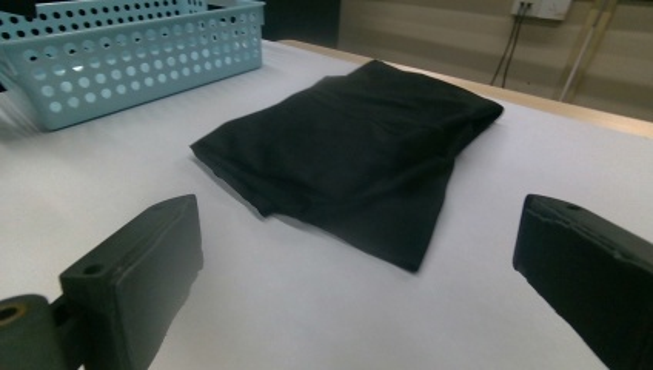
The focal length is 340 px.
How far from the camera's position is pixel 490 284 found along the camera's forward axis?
18.1 centimetres

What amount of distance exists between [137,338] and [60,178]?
0.872 ft

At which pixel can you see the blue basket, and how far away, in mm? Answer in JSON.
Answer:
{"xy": [130, 53], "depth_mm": 338}

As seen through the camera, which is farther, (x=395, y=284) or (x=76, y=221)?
(x=76, y=221)

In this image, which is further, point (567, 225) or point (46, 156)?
point (46, 156)

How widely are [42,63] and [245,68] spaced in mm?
221

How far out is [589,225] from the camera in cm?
7.3

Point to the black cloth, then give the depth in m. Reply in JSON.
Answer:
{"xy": [354, 145], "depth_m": 0.259}

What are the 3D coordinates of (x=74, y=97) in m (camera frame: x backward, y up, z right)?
(-0.317, 0.083, -0.240)

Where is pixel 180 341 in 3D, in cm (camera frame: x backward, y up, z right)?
(-15.6, -7.4, -6.8)

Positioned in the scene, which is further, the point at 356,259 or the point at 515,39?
the point at 515,39

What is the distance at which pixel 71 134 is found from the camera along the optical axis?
315mm

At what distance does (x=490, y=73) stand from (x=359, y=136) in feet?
4.308

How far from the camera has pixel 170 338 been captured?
157 millimetres

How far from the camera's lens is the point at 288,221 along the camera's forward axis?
22.1 cm

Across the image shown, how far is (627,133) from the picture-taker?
0.319 metres

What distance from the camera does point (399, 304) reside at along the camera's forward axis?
6.77 inches

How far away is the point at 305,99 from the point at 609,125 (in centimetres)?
34.6

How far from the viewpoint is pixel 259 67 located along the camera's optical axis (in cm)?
47.2
